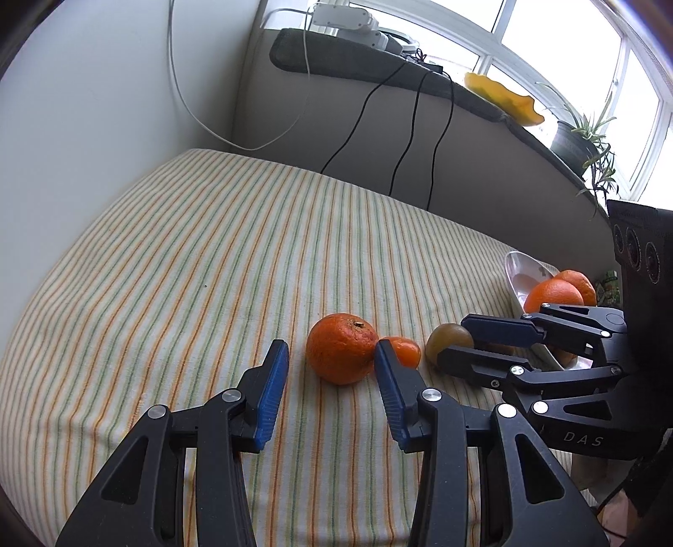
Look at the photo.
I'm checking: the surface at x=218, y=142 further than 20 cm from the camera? yes
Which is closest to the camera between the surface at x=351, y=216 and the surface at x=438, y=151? the surface at x=351, y=216
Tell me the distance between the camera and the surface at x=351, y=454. approximately 10.8 cm
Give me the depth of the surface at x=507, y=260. approximately 23.2 cm
